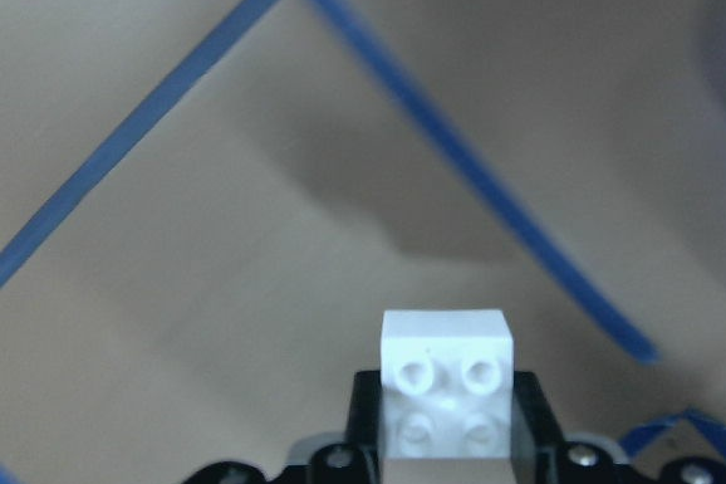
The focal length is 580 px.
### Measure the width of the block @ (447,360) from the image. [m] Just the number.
0.032

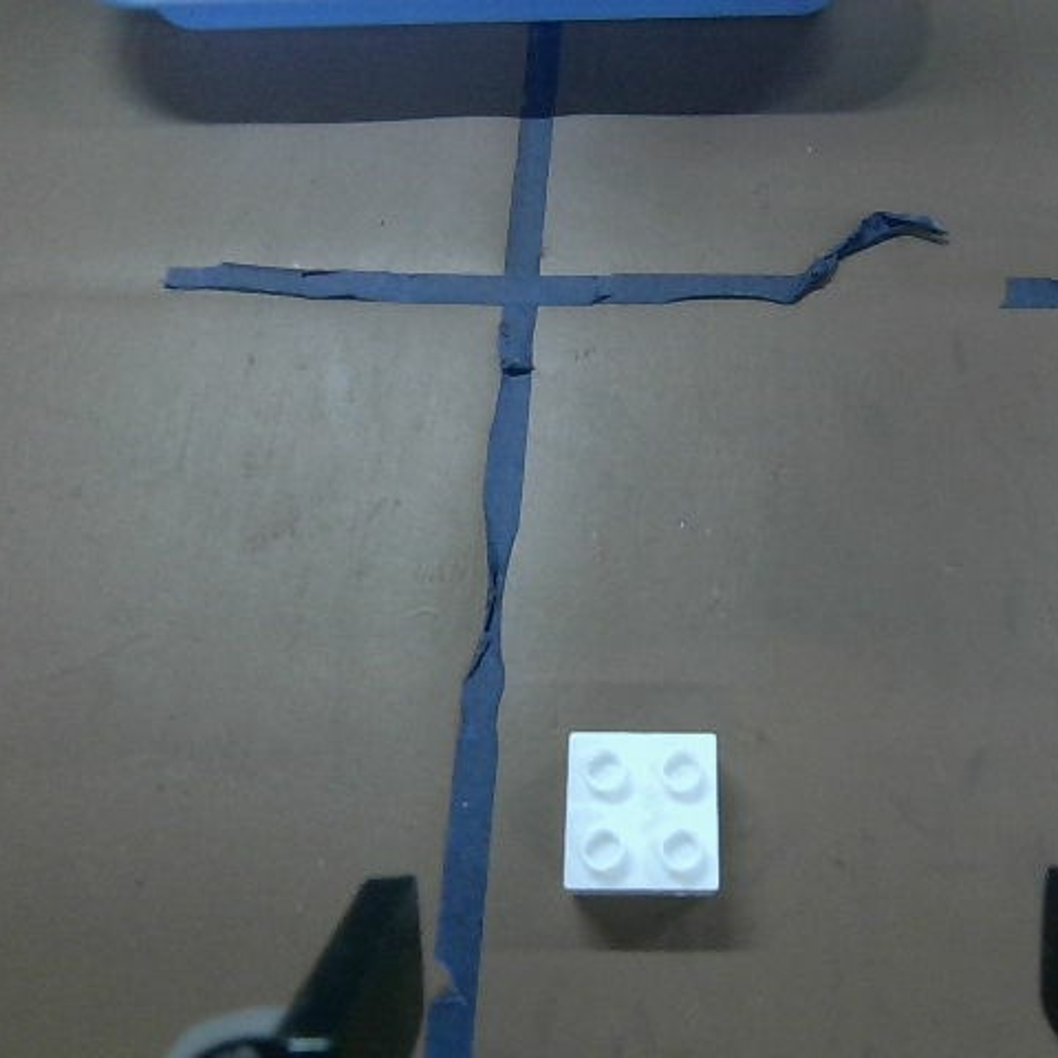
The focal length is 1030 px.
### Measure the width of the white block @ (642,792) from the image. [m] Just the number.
0.031

